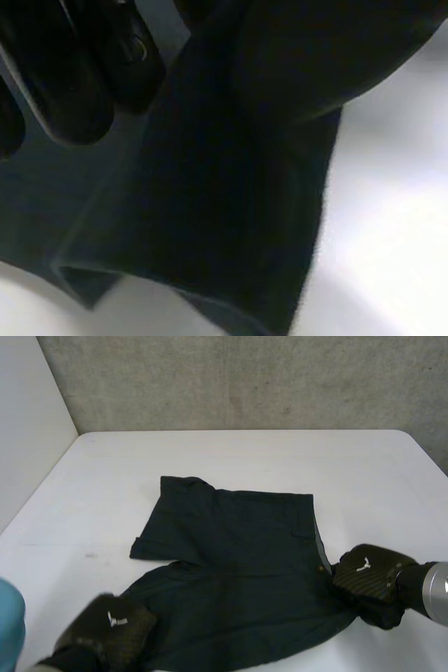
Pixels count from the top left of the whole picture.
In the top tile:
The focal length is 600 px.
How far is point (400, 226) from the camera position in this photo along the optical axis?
28.6 cm

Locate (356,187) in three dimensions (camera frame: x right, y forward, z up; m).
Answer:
(0.063, 0.298, -0.009)

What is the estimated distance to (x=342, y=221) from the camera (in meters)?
0.292

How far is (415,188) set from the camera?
292 mm

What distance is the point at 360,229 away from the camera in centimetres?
28.9

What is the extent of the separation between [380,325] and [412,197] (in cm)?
6.2

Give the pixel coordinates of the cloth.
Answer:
[218, 221]

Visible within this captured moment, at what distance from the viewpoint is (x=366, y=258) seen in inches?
11.14

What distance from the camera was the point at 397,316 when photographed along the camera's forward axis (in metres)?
0.270

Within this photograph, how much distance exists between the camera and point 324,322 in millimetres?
274

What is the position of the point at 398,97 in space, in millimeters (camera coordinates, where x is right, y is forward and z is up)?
(87, 312, 36)

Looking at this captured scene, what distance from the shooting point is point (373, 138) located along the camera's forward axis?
12.03 inches
